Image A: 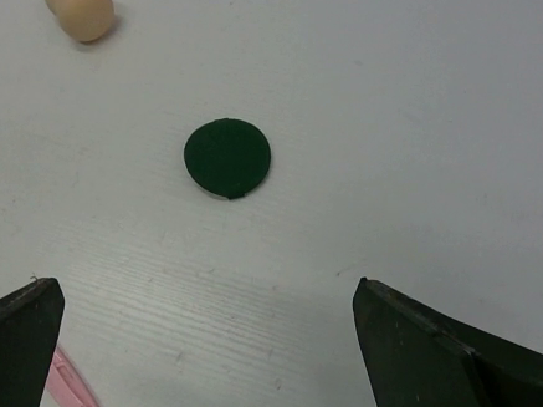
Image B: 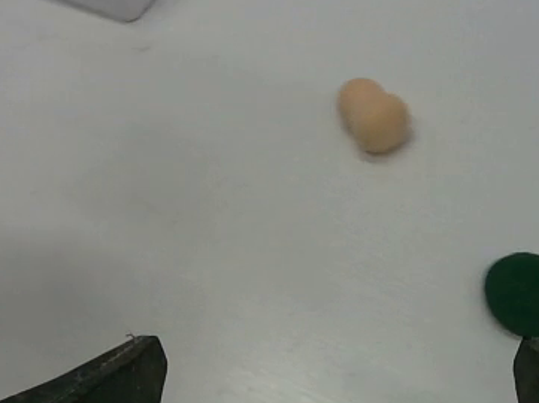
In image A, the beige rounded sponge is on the left.
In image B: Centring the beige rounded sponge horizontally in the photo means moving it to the left.
